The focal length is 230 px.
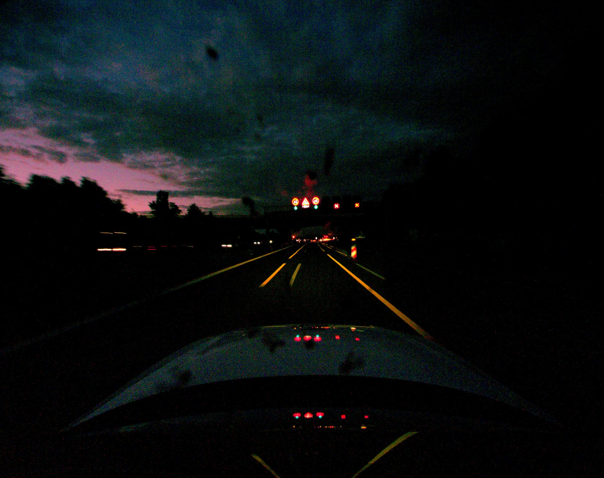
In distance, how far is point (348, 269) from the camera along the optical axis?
1138cm

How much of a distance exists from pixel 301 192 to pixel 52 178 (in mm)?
39653

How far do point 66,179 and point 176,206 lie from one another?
30506 millimetres

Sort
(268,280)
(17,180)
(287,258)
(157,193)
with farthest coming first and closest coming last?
1. (157,193)
2. (17,180)
3. (287,258)
4. (268,280)

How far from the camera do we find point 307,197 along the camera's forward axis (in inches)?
1565

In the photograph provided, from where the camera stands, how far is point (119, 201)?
147 feet

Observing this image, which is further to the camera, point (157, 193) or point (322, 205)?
point (157, 193)

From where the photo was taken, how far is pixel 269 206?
40.4 meters

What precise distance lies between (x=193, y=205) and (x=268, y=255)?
218 ft

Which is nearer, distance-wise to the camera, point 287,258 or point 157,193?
point 287,258

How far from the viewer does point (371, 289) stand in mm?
6765

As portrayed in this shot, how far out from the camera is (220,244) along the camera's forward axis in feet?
230

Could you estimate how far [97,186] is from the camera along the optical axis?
1731 inches

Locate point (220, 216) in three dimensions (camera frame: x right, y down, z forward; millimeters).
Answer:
(-22290, -5526, 58436)

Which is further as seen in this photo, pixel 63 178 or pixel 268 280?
pixel 63 178

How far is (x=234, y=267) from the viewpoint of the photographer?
12923 mm

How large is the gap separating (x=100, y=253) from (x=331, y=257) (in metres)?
33.5

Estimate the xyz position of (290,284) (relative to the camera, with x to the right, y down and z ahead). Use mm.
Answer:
(-520, 1582, 7685)

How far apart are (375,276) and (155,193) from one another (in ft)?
263

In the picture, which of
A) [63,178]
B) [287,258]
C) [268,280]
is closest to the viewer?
[268,280]

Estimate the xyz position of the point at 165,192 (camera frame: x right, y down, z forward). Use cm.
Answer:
(-4424, -1387, 7105)

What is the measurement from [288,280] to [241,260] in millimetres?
9817

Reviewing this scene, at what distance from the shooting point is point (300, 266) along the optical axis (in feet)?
42.4
